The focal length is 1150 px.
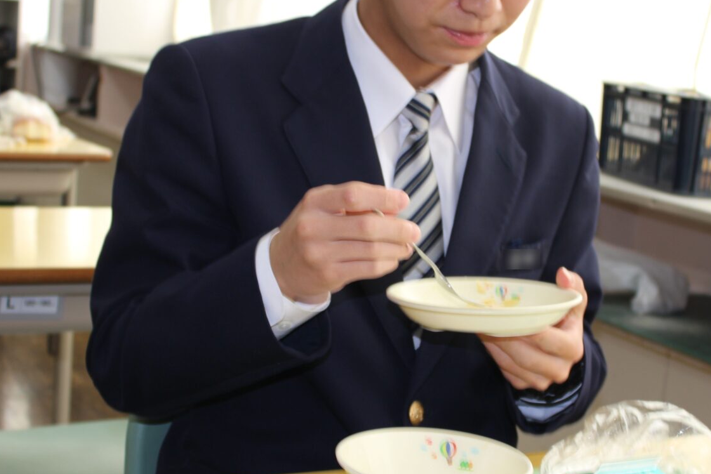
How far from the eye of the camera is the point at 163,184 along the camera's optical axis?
1.31 m

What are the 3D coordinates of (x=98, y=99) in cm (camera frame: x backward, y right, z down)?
(-545, -120, -65)

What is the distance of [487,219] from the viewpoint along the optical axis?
1.39 metres

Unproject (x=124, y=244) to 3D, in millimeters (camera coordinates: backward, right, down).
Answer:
(-1301, -259, 9)

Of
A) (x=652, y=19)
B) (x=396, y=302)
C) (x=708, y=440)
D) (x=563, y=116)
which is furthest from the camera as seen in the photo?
(x=652, y=19)

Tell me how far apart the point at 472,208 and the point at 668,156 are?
116 centimetres

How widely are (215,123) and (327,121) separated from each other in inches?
5.1

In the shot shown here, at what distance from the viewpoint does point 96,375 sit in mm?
1305

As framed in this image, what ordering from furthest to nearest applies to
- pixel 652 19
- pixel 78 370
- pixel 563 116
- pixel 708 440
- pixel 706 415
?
pixel 78 370
pixel 652 19
pixel 706 415
pixel 563 116
pixel 708 440

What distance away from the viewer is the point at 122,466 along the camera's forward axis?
6.45 feet

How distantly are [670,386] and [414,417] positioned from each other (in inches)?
49.7

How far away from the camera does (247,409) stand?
1.36 m

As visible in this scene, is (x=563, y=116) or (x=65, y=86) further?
(x=65, y=86)

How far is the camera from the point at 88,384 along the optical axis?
4.12m

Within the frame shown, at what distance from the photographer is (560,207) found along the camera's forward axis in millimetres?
1496

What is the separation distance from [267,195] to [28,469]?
83 centimetres

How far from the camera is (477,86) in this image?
150 cm

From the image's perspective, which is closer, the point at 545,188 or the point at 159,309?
the point at 159,309

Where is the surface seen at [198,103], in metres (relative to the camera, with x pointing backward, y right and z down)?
(-1.34, -0.18, -0.15)

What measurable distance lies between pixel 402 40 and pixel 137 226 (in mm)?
389

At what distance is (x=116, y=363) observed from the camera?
4.10 feet

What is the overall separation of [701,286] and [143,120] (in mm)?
1824

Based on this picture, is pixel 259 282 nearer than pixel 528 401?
Yes
